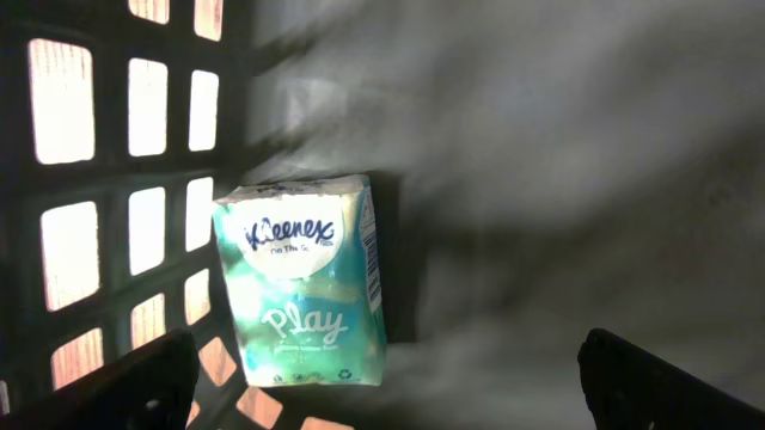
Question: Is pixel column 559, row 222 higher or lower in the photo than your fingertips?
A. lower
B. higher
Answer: B

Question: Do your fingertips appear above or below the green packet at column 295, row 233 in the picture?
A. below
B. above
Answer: A

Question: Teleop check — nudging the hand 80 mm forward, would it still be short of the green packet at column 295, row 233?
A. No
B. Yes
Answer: A

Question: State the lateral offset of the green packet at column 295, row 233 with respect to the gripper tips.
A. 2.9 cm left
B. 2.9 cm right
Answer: A

